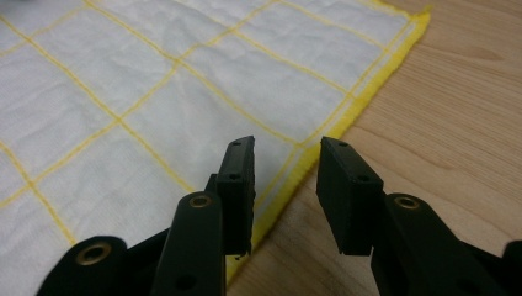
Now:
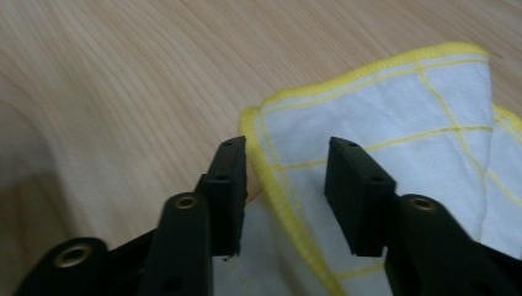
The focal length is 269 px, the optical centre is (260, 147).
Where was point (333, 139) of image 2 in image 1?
on the gripper
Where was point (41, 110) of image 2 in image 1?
out of view
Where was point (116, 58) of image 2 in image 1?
out of view
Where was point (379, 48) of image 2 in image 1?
out of view
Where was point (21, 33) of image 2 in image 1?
out of view
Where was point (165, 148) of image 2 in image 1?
[43, 57]
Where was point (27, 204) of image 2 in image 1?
out of view
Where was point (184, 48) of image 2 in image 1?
out of view
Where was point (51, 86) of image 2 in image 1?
out of view
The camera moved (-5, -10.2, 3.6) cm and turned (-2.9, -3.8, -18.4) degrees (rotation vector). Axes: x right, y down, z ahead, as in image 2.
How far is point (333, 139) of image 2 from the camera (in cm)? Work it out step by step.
Match in image 1: it moves with the camera, so can't triangulate
Depth by eye ≈ 9.6 cm
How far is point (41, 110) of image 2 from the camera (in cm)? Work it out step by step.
Match in image 1: out of view, so can't triangulate
Depth by eye ≈ 13.5 cm
